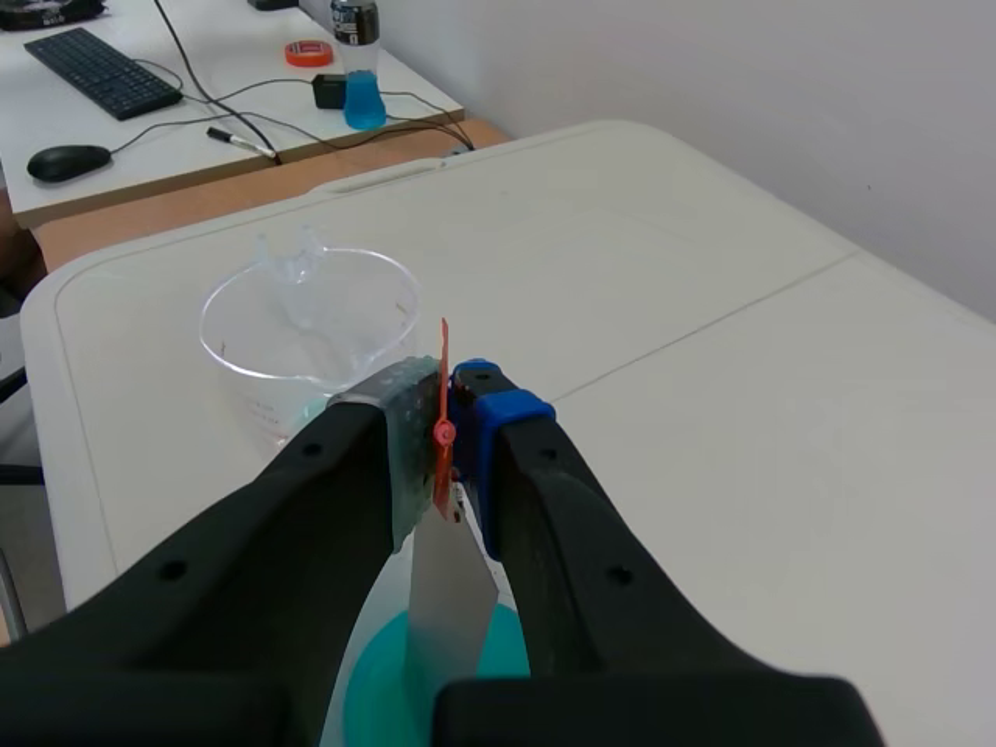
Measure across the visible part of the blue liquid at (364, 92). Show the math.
True span ≈ 8.8 cm
Endpoints: (364, 72), (364, 129)
Apparent span = 129 − 72 = 57 px
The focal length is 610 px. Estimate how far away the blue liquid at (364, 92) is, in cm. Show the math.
Depth = focal length × true span / apparent span = 610 × 8.8 / 57 = 94.2 cm
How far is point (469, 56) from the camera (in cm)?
104.0
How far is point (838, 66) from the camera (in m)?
0.561
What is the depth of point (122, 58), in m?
1.116
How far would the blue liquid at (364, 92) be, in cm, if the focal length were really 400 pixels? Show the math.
Depth = focal length × true span / apparent span = 400 × 8.8 / 57 = 61.8 cm
